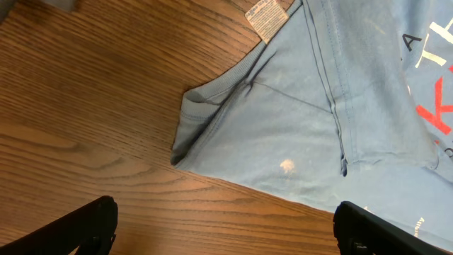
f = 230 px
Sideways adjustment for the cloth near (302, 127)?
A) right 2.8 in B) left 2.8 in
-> A
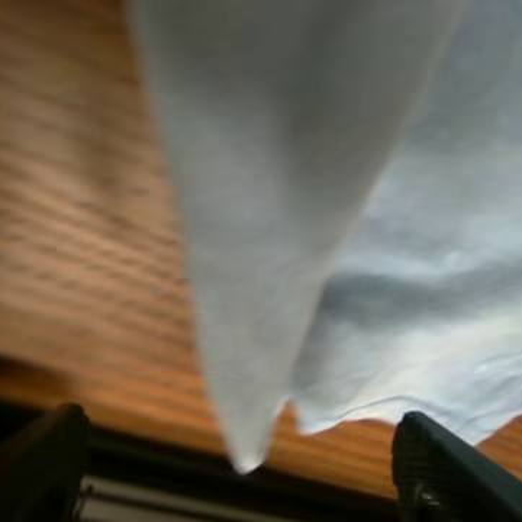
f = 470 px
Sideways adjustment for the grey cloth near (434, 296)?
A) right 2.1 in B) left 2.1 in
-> A
